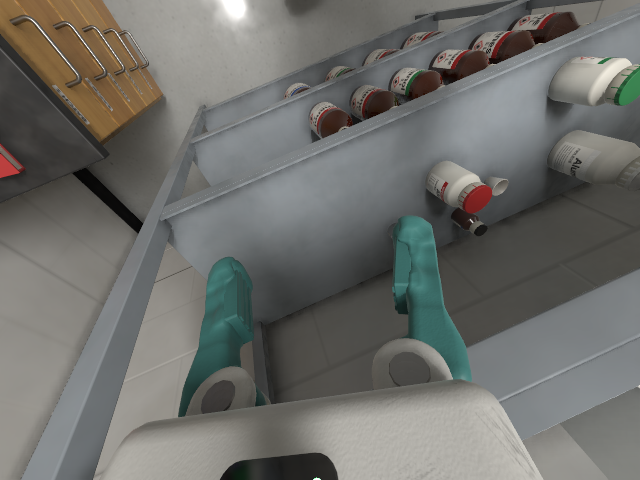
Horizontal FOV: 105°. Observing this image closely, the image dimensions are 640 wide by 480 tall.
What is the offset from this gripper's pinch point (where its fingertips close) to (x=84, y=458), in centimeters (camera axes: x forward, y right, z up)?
(6.0, -17.4, -15.5)

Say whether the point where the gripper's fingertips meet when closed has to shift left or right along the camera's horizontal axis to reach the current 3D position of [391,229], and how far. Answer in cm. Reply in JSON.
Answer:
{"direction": "right", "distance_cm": 17.0}

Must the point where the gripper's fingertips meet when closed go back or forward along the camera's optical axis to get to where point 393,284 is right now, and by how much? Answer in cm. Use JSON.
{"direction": "back", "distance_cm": 3.7}

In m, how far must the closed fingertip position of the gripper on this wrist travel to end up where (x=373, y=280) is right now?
0.621

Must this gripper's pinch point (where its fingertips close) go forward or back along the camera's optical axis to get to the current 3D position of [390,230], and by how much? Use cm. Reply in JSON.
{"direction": "forward", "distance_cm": 46.2}

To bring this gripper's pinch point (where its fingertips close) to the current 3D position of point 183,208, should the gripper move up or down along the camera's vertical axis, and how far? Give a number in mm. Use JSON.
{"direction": "up", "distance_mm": 60}

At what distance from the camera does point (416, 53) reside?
776 millimetres

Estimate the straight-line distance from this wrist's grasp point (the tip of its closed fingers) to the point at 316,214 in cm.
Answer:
39.4

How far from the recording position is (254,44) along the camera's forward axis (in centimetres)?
113.0

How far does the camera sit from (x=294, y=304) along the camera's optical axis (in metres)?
0.669

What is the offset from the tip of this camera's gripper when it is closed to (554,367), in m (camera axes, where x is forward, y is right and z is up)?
(0.007, 0.125, -0.060)

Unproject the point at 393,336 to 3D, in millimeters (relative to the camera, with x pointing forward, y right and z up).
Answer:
(586, 175, -230)

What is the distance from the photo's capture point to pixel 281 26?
3.671 feet

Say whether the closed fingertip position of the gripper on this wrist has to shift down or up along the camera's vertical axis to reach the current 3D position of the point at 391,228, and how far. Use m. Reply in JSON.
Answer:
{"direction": "up", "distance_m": 0.034}

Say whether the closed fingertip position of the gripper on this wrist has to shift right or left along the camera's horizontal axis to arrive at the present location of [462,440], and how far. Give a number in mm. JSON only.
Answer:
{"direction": "right", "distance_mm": 21}

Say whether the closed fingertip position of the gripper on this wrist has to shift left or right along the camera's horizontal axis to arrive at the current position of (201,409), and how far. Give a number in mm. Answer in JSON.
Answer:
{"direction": "left", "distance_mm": 30}

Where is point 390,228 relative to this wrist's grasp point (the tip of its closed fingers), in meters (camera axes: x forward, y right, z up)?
(0.463, 0.169, 0.034)
